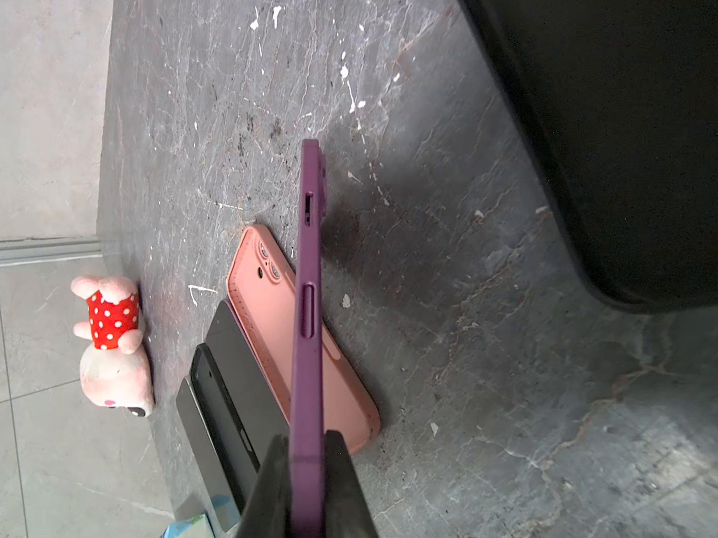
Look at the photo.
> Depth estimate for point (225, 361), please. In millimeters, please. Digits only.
295
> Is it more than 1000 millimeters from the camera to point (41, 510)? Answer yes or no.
No
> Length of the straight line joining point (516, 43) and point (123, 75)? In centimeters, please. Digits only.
49.1
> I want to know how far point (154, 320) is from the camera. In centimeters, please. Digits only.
44.8
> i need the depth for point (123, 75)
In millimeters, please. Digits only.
407
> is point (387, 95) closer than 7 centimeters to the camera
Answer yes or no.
No
